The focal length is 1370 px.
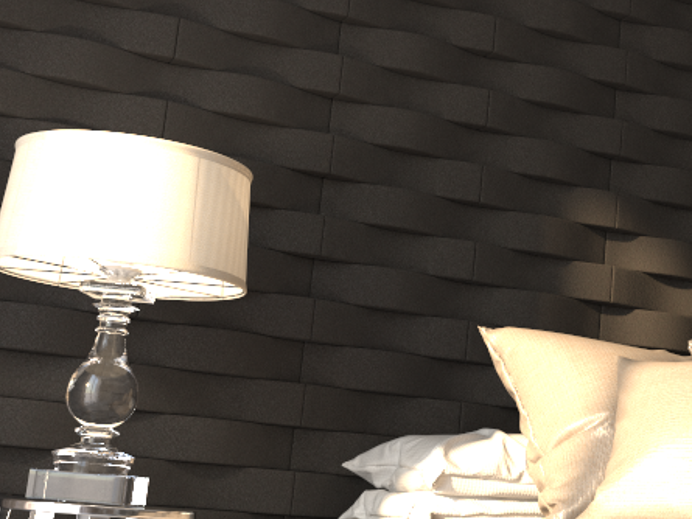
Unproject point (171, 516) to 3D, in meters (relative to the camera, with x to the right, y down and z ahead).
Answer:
(-0.30, 0.44, 2.45)

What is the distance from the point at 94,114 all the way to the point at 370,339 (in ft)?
2.70

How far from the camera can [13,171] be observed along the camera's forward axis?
255 cm

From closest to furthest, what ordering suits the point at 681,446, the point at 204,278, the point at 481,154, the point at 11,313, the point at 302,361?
the point at 681,446, the point at 204,278, the point at 11,313, the point at 302,361, the point at 481,154

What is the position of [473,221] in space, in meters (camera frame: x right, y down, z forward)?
(0.32, -0.10, 3.46)

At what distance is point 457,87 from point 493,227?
1.21ft

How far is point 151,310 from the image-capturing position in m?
3.11

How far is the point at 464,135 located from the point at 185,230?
1202 millimetres

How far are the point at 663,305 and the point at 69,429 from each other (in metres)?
1.56

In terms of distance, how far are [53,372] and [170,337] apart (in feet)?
0.84

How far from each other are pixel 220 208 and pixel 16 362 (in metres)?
0.77

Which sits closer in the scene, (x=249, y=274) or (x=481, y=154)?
(x=249, y=274)

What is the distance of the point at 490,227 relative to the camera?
347cm

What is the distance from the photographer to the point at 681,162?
12.1ft

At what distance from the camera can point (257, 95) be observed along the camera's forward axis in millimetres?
3250

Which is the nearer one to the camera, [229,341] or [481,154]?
[229,341]

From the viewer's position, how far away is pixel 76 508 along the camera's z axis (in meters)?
2.38

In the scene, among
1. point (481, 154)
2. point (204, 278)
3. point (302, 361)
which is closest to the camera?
point (204, 278)

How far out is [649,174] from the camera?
363cm

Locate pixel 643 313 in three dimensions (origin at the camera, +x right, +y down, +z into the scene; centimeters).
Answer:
(79, 14, 357)

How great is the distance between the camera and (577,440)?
107 inches

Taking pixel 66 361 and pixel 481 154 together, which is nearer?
pixel 66 361

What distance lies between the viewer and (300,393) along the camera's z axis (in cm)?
321
